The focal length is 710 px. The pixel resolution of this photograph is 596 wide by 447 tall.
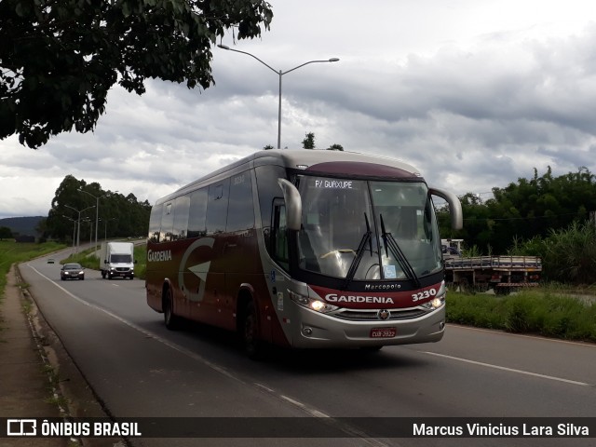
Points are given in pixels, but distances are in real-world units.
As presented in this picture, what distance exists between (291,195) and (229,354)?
4.24 meters

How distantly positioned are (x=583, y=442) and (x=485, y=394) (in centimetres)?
215

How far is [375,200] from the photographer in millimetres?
10203

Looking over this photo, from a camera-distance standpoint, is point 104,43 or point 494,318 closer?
point 104,43

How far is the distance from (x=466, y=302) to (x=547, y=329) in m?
3.79

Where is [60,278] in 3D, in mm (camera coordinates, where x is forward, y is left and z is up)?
(53469, 17860, -4175)

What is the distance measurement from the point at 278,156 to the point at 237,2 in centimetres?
225

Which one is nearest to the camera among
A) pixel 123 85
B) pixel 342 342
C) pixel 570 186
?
pixel 342 342

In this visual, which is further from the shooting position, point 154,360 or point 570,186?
point 570,186

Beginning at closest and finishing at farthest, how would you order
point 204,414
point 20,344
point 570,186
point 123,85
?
1. point 204,414
2. point 123,85
3. point 20,344
4. point 570,186

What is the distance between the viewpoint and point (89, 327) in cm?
1752

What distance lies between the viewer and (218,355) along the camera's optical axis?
487 inches

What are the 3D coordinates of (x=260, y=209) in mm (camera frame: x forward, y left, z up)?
(10914, 580, 208)

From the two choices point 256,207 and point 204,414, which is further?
point 256,207

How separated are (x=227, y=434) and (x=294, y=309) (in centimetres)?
299

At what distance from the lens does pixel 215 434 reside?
6.84 metres

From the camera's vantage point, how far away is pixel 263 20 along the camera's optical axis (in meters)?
10.1

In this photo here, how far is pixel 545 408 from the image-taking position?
7707 millimetres

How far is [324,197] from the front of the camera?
10.0 metres

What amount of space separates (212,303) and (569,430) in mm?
7662

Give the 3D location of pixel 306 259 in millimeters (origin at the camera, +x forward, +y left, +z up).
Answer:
(9641, -120, -487)

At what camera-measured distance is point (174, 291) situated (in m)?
16.3

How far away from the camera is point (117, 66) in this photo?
33.7 ft
